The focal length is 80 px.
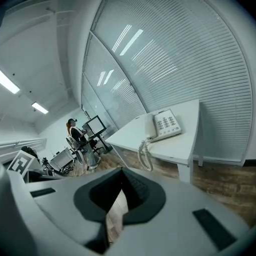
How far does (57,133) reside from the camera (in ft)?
10.902

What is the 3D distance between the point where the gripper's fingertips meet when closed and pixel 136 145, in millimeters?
295

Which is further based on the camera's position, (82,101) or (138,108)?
(82,101)

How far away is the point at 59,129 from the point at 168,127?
5131 mm

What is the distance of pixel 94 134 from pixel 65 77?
2.864 metres

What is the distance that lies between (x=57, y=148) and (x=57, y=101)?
9.268ft

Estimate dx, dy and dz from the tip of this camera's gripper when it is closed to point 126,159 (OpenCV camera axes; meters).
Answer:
(0.004, 0.367, 0.850)

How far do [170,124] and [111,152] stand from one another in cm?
244.3

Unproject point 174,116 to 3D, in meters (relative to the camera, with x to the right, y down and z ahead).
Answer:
(0.234, -0.059, 0.353)

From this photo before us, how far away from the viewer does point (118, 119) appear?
170.2 cm

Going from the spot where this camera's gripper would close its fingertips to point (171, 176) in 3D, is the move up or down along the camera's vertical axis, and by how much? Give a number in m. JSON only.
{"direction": "down", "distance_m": 0.554}

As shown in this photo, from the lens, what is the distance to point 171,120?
1.127 ft

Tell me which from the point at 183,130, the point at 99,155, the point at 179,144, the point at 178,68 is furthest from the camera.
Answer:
the point at 99,155

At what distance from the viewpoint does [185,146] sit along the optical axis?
22.2cm

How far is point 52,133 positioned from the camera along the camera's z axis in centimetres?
320.4

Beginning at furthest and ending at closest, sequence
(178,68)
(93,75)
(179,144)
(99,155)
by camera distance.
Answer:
(99,155) → (93,75) → (178,68) → (179,144)

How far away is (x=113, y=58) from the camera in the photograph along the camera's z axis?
772 mm

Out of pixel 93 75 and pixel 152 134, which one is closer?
pixel 152 134

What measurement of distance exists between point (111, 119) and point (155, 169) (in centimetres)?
149.9

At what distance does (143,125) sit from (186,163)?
0.468 meters

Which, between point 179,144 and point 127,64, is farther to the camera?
point 127,64

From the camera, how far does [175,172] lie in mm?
813

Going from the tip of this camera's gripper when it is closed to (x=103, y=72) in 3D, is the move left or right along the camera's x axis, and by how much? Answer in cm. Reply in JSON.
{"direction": "left", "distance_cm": 39.0}

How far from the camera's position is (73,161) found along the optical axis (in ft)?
11.631

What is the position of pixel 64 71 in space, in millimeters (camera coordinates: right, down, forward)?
(-2407, -2204, 1916)

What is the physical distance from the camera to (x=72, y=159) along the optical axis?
12.231 feet

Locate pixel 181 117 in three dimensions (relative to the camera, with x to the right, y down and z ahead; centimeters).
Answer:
(32.1, -6.1, 40.8)
